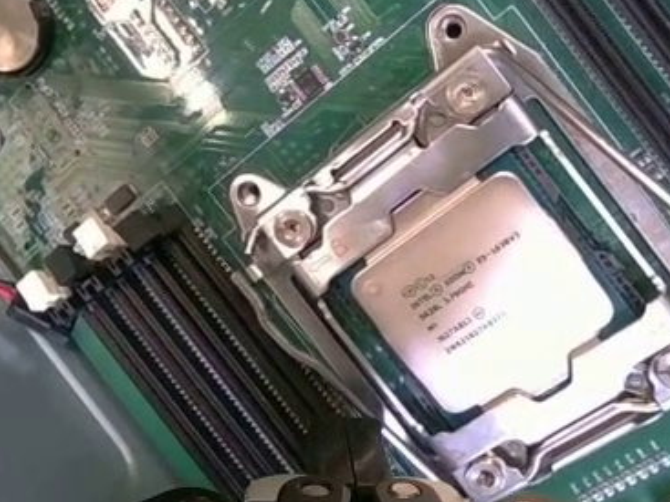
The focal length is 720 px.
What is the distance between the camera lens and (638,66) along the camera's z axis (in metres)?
0.143

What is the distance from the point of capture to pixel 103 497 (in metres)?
0.165

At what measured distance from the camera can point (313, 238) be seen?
15.9 centimetres

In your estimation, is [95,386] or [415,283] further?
[95,386]

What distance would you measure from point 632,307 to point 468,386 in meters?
0.037

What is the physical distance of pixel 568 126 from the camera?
14.6 centimetres

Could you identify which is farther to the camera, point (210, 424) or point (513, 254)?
point (210, 424)

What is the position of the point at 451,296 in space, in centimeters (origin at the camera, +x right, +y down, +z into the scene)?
(2.4, 1.0, 15.4)

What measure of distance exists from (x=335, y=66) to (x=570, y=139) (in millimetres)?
51

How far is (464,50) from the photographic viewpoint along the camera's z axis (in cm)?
14.9

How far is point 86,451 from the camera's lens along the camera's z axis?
16.9 cm

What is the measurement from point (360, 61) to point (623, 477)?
0.355 ft

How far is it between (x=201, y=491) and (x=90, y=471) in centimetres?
7.0

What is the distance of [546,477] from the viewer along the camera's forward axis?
0.162 metres

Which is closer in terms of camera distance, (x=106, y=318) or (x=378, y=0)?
(x=378, y=0)

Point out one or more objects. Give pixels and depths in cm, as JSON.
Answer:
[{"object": "cpu", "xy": [486, 287], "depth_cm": 15.2}]

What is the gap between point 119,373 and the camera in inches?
7.13

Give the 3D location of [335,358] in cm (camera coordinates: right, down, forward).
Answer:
(0.0, 2.5, 16.8)
